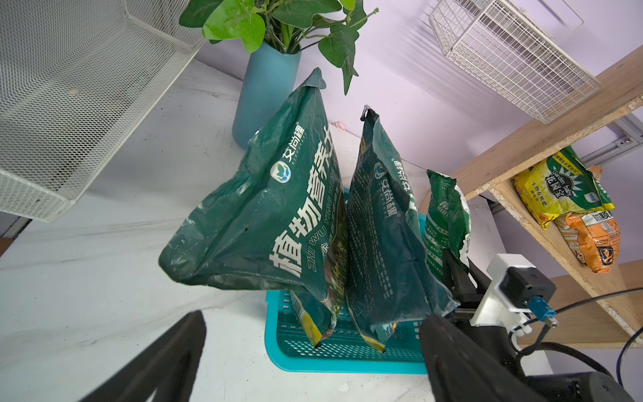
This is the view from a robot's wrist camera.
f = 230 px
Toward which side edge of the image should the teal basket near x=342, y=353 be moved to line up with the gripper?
Left
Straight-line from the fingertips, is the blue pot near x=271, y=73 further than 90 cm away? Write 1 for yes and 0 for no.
0
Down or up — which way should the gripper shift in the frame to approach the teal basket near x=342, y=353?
Down
